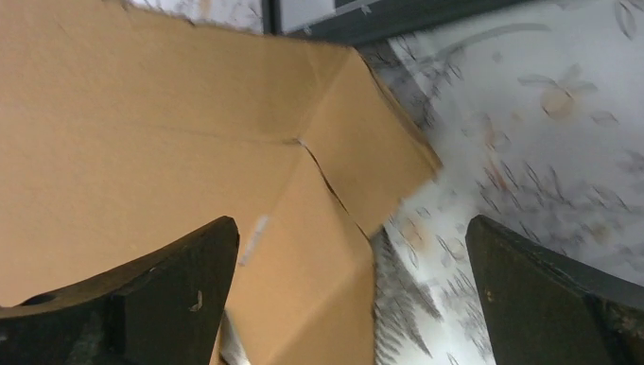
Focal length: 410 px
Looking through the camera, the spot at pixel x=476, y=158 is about 14.5 centimeters away.
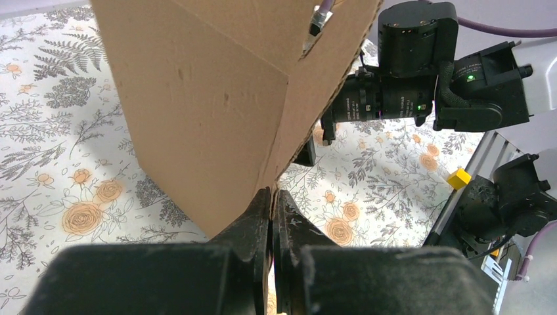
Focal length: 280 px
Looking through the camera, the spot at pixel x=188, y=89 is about 18.6 centimeters away.
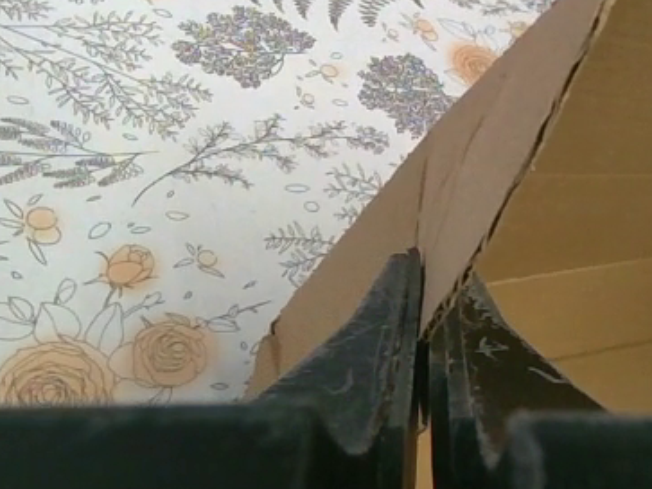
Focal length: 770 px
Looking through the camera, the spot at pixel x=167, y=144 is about 35.4 centimeters away.
